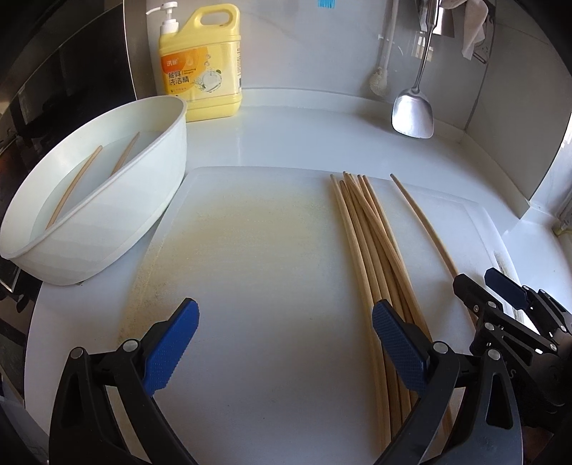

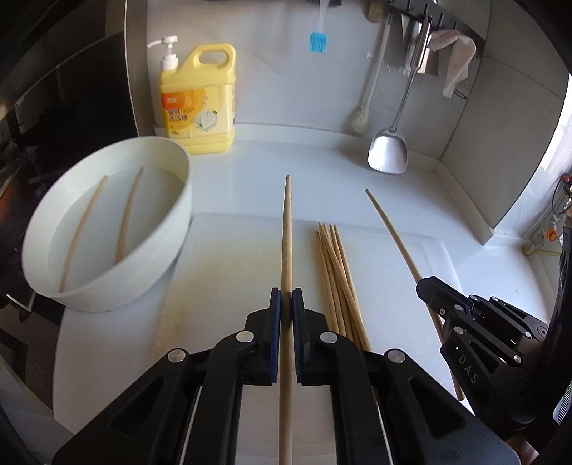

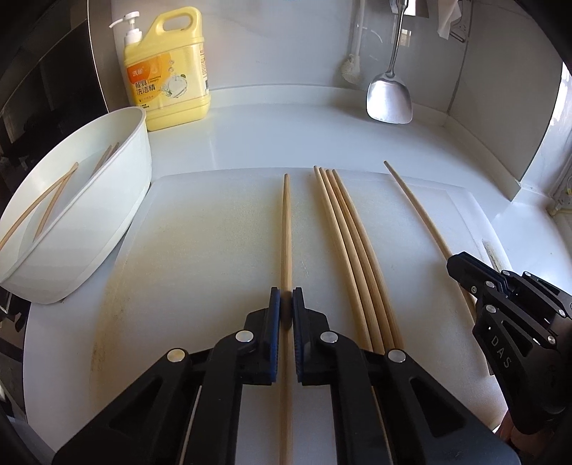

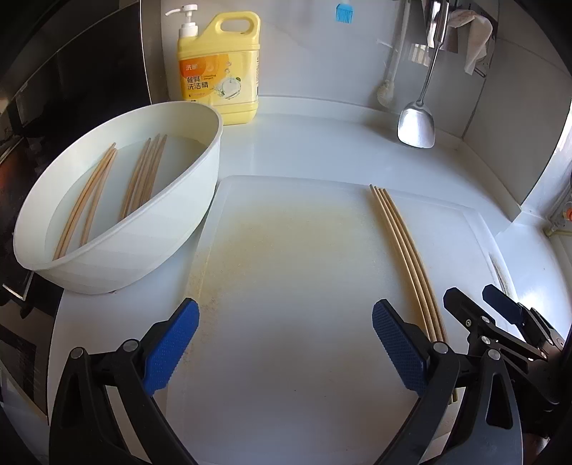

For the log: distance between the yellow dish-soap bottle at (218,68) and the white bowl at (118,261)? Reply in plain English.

The real-world distance between the yellow dish-soap bottle at (218,68) and the white bowl at (118,261) is approximately 31.9 cm.

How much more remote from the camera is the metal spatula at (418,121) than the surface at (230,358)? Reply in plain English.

The range offset of the metal spatula at (418,121) beyond the surface at (230,358) is 20.0 cm.

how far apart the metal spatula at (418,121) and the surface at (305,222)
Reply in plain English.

A string stretched from the metal spatula at (418,121) to the surface at (305,222) would measure 34.9 cm.

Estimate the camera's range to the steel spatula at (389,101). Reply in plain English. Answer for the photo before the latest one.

The camera sees the steel spatula at (389,101) at a depth of 29.5 cm.

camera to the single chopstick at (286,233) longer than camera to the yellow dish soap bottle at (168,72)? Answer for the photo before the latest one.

no

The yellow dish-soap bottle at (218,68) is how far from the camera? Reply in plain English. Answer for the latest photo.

The camera is separated from the yellow dish-soap bottle at (218,68) by 25.8 cm.

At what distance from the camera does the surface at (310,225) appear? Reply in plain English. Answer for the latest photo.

The camera sees the surface at (310,225) at a depth of 20.3 cm.

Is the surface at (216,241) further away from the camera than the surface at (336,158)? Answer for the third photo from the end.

no

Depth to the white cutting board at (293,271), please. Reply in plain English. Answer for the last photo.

From where the picture was taken, the white cutting board at (293,271) is about 17.3 cm away.

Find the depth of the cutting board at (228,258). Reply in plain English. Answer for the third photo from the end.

From the lens, the cutting board at (228,258) is about 24.3 cm away.

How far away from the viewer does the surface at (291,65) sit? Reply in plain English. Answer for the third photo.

The surface at (291,65) is at a depth of 31.5 cm.

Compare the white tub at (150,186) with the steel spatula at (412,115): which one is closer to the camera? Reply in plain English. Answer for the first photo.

Of the white tub at (150,186) and the steel spatula at (412,115), the one in front from the camera's view is the white tub.

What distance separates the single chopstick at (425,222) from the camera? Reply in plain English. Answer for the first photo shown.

The single chopstick at (425,222) lies at roughly 18.5 cm from the camera.

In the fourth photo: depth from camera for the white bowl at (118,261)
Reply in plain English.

The z-distance from the camera to the white bowl at (118,261) is 12.1 cm.

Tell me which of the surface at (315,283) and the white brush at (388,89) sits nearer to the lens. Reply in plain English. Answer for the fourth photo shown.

Weighing the surface at (315,283) against the white brush at (388,89) for camera distance, the nearer is the surface at (315,283).

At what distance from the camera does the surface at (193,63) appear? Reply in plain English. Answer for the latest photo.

The camera sees the surface at (193,63) at a depth of 24.3 cm.

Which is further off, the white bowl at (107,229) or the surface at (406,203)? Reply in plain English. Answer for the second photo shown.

Out of the white bowl at (107,229) and the surface at (406,203), the one further from the camera is the surface at (406,203).

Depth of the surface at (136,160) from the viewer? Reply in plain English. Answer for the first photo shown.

The distance between the lens and the surface at (136,160) is 11.7 cm.

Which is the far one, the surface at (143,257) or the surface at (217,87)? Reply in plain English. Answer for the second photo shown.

As for the surface at (143,257) and the surface at (217,87), the farther away is the surface at (217,87).

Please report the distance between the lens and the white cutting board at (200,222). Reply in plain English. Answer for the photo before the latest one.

The camera sees the white cutting board at (200,222) at a depth of 16.8 cm.

